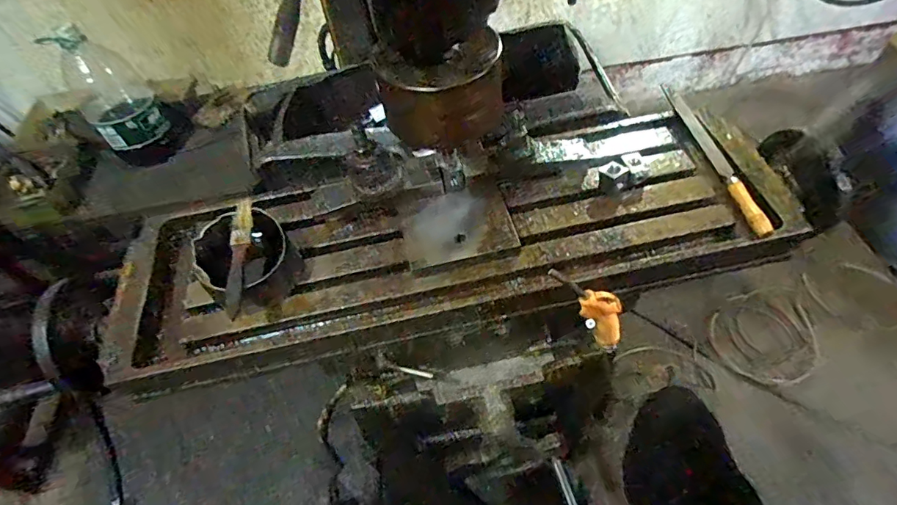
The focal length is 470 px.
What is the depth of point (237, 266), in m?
0.52
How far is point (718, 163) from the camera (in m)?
0.61
